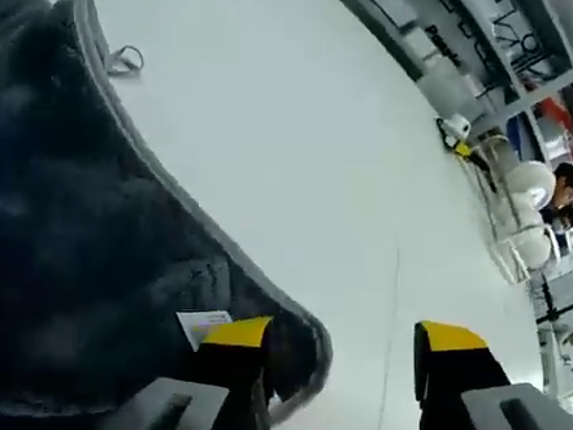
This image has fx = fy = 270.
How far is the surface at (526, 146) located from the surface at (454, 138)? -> ~267.8 centimeters.
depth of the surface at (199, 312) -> ~13.1 centimeters.
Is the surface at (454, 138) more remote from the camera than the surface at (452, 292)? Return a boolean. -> True
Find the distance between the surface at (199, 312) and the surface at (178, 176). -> ~7.8 centimeters.
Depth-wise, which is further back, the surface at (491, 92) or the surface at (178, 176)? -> The surface at (491, 92).
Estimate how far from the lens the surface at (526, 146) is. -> ~210.6 centimeters.
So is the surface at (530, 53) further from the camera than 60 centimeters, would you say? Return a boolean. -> True
